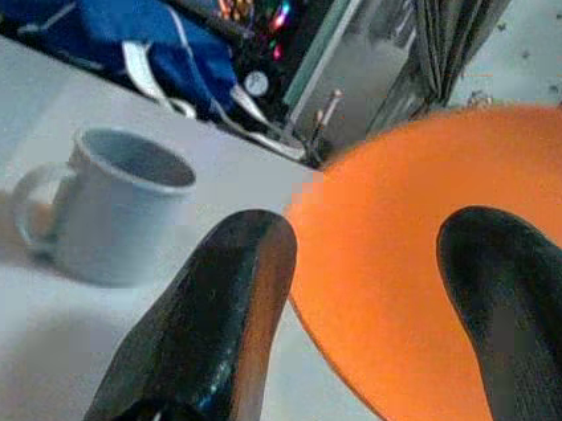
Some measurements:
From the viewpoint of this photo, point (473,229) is 9.0 cm away.
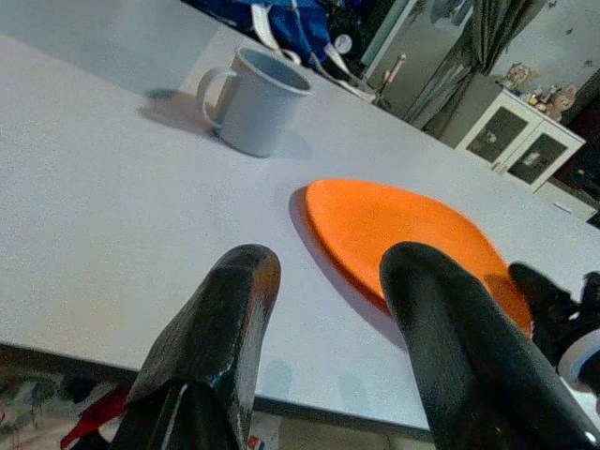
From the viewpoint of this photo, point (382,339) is 27.4 cm away.
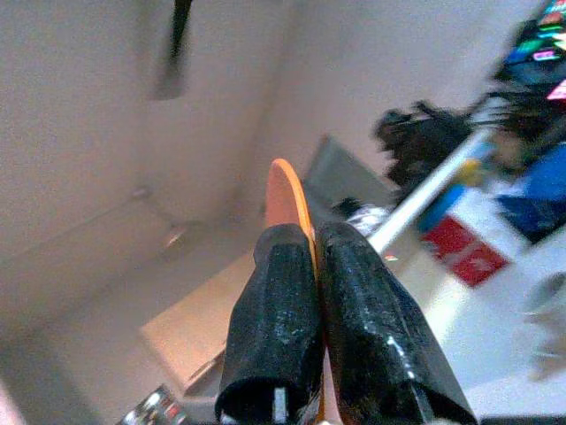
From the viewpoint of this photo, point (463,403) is 5.7 cm away.
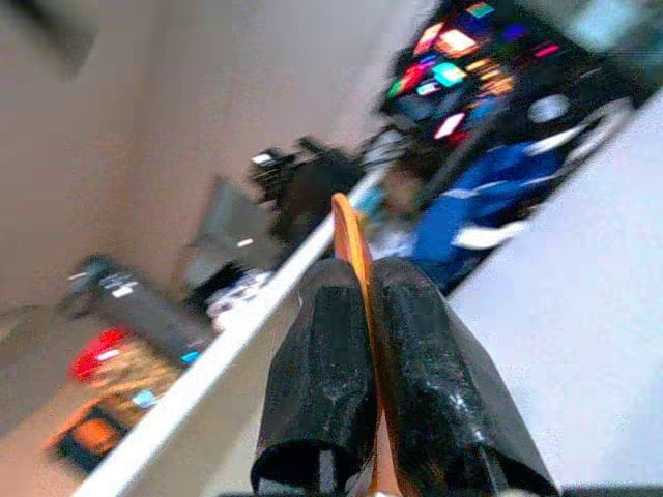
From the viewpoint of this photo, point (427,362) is 6.1 cm away.
